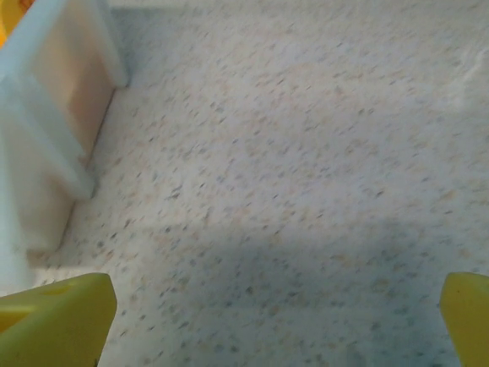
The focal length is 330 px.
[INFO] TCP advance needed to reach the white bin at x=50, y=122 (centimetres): 6
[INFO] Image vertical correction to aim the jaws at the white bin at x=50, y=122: up
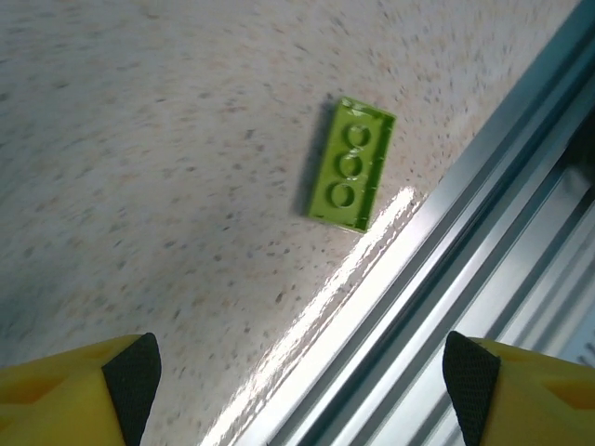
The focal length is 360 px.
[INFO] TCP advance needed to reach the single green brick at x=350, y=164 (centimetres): 11
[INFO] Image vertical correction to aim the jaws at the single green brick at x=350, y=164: up
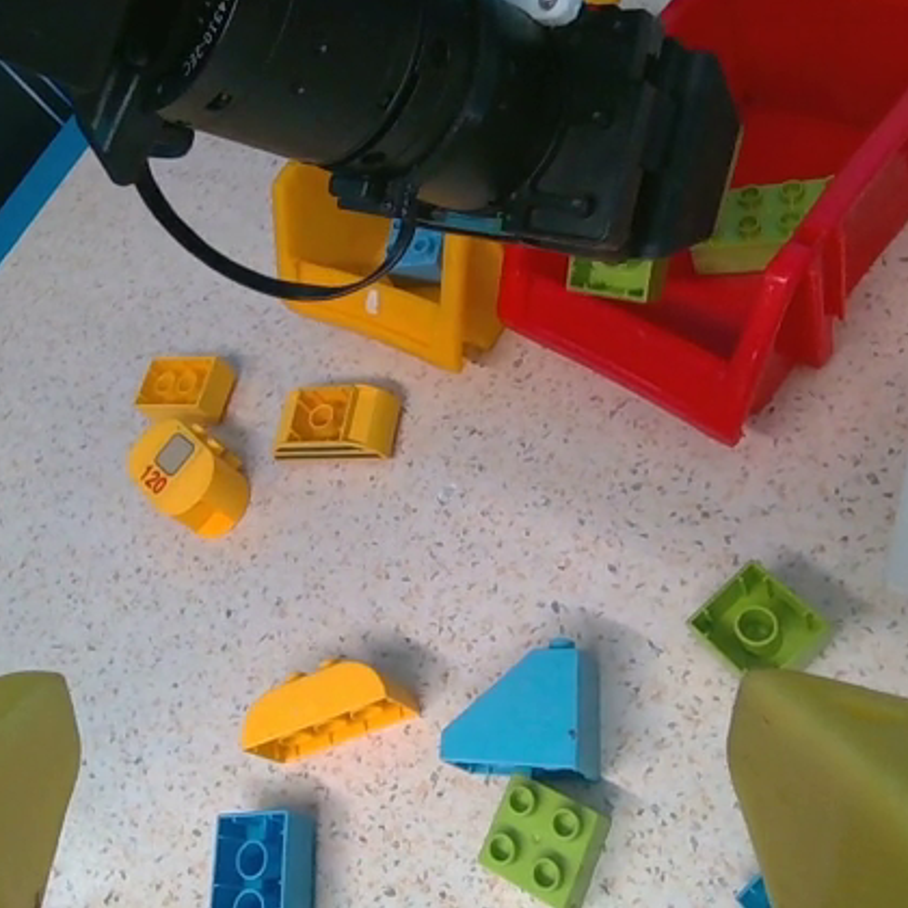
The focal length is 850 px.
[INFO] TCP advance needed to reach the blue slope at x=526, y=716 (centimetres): 14
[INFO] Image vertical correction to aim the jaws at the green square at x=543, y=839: down
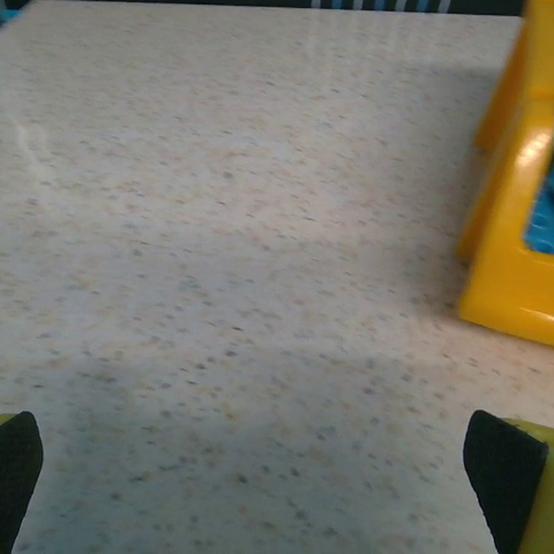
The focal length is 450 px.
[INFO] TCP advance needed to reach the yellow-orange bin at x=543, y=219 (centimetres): 11
